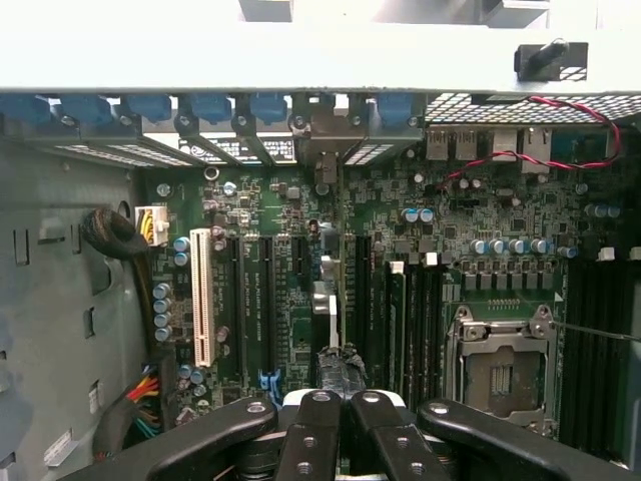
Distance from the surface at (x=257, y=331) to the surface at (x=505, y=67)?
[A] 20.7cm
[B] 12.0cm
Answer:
A
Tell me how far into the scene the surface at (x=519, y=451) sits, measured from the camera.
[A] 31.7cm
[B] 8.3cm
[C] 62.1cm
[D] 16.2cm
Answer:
B
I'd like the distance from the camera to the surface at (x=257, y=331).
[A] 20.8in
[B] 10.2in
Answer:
B
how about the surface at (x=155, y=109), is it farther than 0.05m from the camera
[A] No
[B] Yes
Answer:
B
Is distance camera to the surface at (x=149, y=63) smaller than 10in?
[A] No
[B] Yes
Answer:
B
